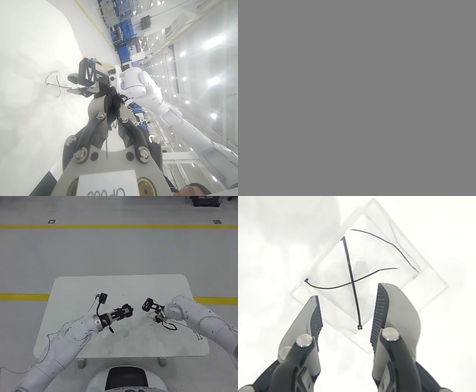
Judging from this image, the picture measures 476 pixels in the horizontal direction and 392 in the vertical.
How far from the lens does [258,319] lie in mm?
178

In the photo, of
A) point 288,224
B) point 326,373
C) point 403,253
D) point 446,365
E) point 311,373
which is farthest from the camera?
point 446,365

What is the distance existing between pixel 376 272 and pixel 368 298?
0.030m

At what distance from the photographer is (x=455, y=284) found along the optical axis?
192 mm

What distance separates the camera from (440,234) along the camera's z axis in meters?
0.168

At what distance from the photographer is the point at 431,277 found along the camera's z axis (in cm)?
18.5

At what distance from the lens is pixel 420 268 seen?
18.0cm

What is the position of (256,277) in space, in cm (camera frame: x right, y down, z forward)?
(-10.0, -1.6, 16.2)

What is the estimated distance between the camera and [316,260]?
163mm

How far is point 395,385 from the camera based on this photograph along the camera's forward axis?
6.6 centimetres

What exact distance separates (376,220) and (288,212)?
78 mm

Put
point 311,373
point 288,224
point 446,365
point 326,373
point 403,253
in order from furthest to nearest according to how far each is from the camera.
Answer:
point 446,365
point 326,373
point 403,253
point 288,224
point 311,373

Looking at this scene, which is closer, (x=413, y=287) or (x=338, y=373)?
(x=413, y=287)

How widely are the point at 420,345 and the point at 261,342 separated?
7.66 inches

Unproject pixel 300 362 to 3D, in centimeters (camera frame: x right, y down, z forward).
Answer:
(-2.5, 3.0, 7.3)

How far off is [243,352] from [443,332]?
0.244 meters

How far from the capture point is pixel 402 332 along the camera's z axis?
89mm

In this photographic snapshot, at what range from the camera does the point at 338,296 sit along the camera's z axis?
18.1 cm

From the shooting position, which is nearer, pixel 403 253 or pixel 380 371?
pixel 380 371

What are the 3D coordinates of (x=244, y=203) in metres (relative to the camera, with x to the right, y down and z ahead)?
(-0.095, -0.076, 0.138)

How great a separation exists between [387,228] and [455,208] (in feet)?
0.205

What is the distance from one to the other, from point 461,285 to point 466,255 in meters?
0.032

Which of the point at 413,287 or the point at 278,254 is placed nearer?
the point at 278,254
